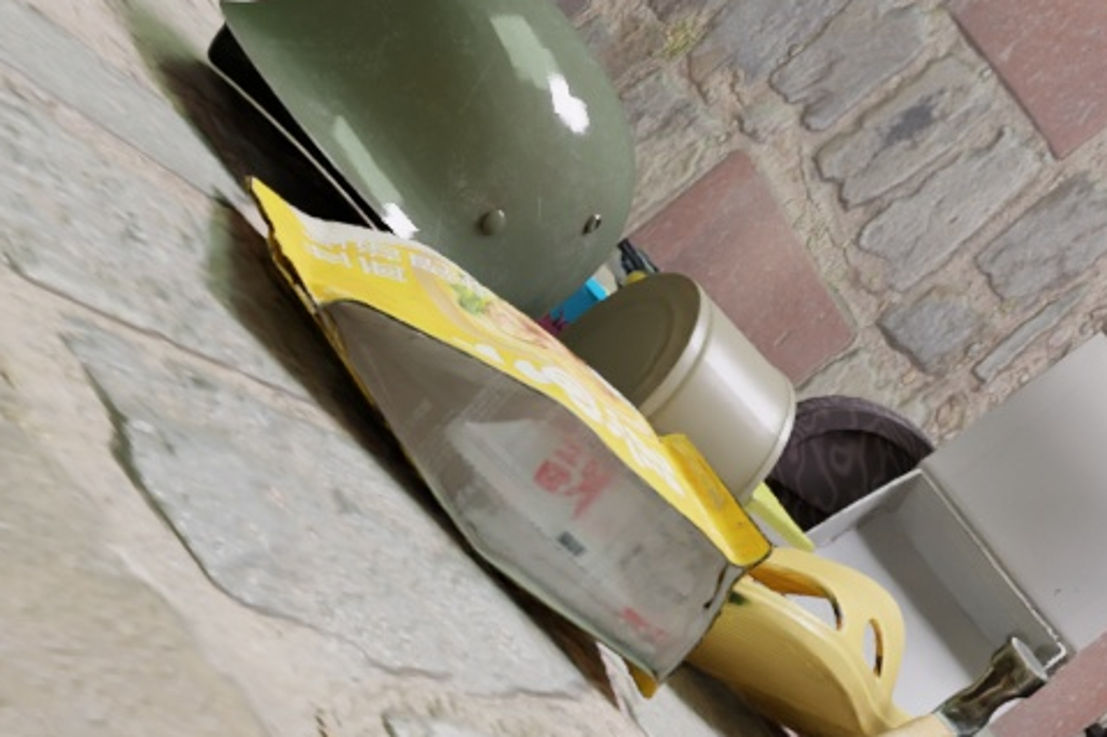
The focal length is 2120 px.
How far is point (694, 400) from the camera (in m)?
1.21
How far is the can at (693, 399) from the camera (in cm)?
102.8
